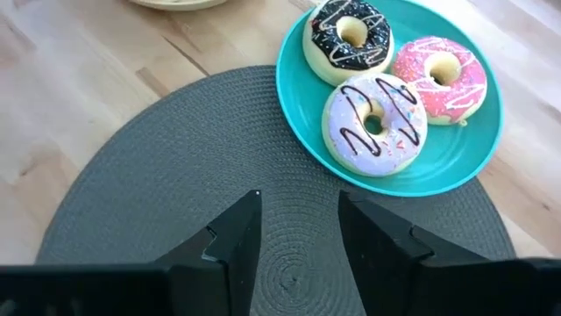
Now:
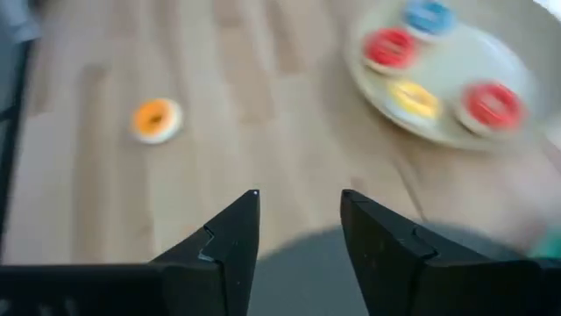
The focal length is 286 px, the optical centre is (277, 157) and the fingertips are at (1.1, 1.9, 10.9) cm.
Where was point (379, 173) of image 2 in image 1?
[158, 56]
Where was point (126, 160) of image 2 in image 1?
out of view
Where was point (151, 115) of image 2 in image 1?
out of view
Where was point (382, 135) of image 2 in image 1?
[147, 24]
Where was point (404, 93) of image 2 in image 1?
out of view
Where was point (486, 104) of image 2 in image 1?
out of view
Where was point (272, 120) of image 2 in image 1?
[31, 52]
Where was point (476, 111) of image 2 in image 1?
out of view
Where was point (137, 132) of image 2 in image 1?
out of view
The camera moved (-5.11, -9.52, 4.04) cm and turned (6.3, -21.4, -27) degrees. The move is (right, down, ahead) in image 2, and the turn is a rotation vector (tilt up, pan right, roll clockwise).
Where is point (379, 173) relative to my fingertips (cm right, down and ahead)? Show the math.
In image 1: (158, 56)
Lens distortion: small
Corrected for the turn = (158, 56) rotated by (-6.3, 21.4, 27) degrees = (315, 78)
Disparity in y = 78 - 173 = -95 px
Pixels from centre = 78 - 157 = -79 px
Depth = (focal length * move down - pixels from centre * move ahead) / disparity = (286 * (-9.52) - (-79) * 4.04) / (-95) = (-2722.72 - (-319.16)) / (-95) = -2403.56 / (-95) = 25.3 cm
Right of the camera = (x - centre x) * depth / focal length = (379 - 277) * 25.3 / 286 = 9.0 cm
Down from the camera = (y - centre y) * depth / focal length = (173 - 157) * 25.3 / 286 = 1.4 cm
From the fingertips = (right, down, depth) - fingertips = (9.0, 1.4, 25.3) - (1.1, 1.9, 10.9) = (7.9, -0.5, 14.4) cm
Is that point where the fingertips would close? no
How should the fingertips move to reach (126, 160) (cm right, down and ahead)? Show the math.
In image 1: out of view, so can't triangulate
Estimated depth: about 28.2 cm
Right of the camera = (x - centre x) * depth / focal length = (126 - 277) * 28.2 / 286 = -14.9 cm
Down from the camera = (y - centre y) * depth / focal length = (160 - 157) * 28.2 / 286 = 0.3 cm
From the fingertips = (right, down, depth) - fingertips = (-14.9, 0.3, 28.2) - (1.1, 1.9, 10.9) = (-16.0, -1.6, 17.3) cm
Is that point where the fingertips would close? no
